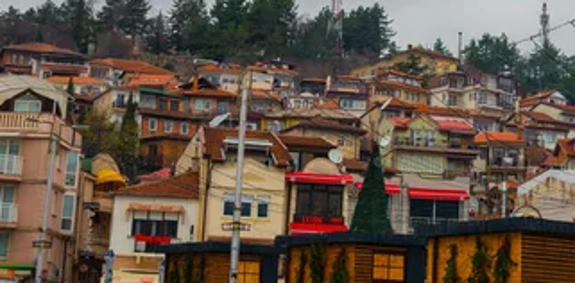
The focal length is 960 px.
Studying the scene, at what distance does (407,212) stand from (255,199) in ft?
32.0

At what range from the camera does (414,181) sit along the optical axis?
63.8 meters

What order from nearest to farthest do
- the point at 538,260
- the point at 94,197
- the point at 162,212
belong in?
1. the point at 538,260
2. the point at 162,212
3. the point at 94,197

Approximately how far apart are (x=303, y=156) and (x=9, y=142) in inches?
749

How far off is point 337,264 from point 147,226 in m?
32.4

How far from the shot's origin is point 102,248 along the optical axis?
64.6 metres

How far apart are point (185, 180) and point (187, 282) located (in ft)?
94.7

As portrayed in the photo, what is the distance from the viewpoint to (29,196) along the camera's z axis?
5778 cm

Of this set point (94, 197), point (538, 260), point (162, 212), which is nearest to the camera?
point (538, 260)

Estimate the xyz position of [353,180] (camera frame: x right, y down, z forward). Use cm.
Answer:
(409, 238, 5922)

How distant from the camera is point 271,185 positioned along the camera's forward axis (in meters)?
57.1

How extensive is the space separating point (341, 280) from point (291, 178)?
3142 centimetres

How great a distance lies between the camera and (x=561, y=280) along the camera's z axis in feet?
68.6

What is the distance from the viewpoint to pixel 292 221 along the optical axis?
186ft

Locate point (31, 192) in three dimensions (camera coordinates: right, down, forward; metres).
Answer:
(-15.08, 3.03, 57.84)

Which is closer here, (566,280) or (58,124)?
(566,280)

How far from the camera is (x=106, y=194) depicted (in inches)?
2732

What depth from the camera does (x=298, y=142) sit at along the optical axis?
65.8 metres

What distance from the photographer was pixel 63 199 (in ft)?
198

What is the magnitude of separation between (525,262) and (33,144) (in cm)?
4314

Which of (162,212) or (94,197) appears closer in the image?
(162,212)

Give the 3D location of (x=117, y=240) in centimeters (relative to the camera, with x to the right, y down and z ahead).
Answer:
(-993, 583, 5690)

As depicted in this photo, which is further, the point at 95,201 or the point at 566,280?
the point at 95,201
